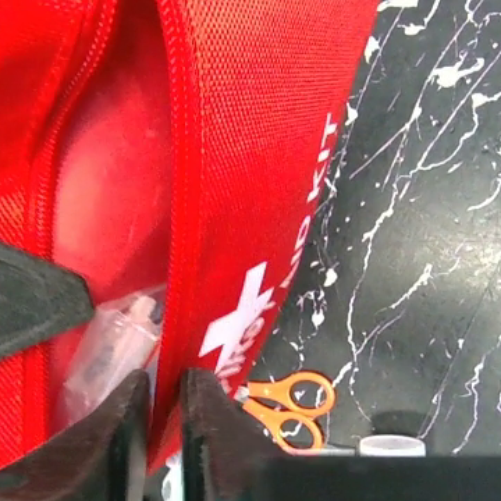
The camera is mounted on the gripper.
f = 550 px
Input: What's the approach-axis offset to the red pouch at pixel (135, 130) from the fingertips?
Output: 3.5cm
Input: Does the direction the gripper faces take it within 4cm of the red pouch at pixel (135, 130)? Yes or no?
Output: no
